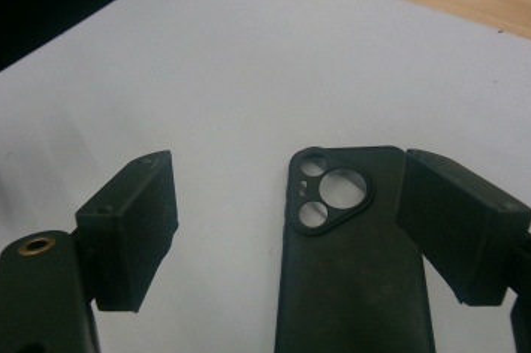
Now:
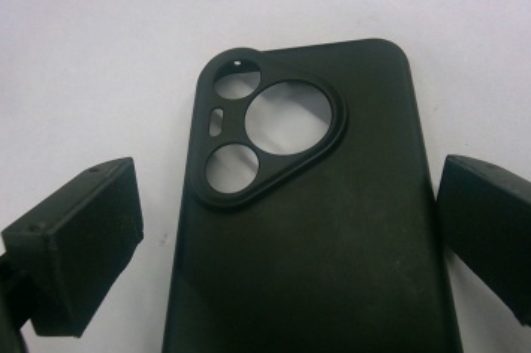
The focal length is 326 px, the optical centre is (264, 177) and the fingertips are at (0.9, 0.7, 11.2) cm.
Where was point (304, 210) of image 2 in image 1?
[352, 238]
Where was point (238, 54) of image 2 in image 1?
[313, 150]
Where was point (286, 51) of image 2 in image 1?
[340, 150]
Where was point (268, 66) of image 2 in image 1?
[331, 158]
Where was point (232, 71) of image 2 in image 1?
[310, 159]
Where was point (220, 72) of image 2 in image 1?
[303, 160]
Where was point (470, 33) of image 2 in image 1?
[446, 143]
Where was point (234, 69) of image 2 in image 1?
[311, 158]
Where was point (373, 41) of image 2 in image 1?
[389, 148]
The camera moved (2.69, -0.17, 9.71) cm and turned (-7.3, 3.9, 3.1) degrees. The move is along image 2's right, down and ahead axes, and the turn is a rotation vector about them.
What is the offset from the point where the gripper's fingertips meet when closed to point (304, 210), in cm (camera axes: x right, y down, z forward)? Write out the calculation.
In image 1: (352, 238)
Lens distortion: small
Without the rotation = (352, 238) rotated by (7.3, -3.9, -3.1) degrees = (329, 191)
Disparity in x = 329 - 304 = 25 px
Pixels from centre = 329 - 264 = 65 px
Depth = (focal length * move right - pixels from centre * move ahead) / disparity = (326 * 2.69 - 65 * 9.71) / 25 = (876.94 - 631.15) / 25 = 245.79 / 25 = 9.8 cm
Right of the camera = (x - centre x) * depth / focal length = (304 - 264) * 9.8 / 326 = 1.2 cm
Down from the camera = (y - centre y) * depth / focal length = (210 - 177) * 9.8 / 326 = 1.0 cm
From the fingertips = (right, down, depth) - fingertips = (1.2, 1.0, 9.8) - (0.9, 0.7, 11.2) = (0.3, 0.3, -1.4) cm
Would closing now pinch that exact spot? yes
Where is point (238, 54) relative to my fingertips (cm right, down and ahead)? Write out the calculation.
In image 1: (313, 150)
Lens distortion: small
Without the rotation = (313, 150) rotated by (7.3, -3.9, -3.1) degrees = (289, 106)
Disparity in y = 106 - 54 = 52 px
Pixels from centre = 106 - 177 = -71 px
Depth = (focal length * move down - pixels from centre * move ahead) / disparity = (326 * (-0.17) - (-71) * 9.71) / 52 = (-55.42 - (-689.41)) / 52 = 633.99 / 52 = 12.2 cm
Right of the camera = (x - centre x) * depth / focal length = (238 - 264) * 12.2 / 326 = -1.0 cm
Down from the camera = (y - centre y) * depth / focal length = (54 - 177) * 12.2 / 326 = -4.6 cm
From the fingertips = (right, down, depth) - fingertips = (-1.0, -4.6, 12.2) - (0.9, 0.7, 11.2) = (-1.9, -5.3, 1.0) cm
Would closing now pinch that exact spot? no
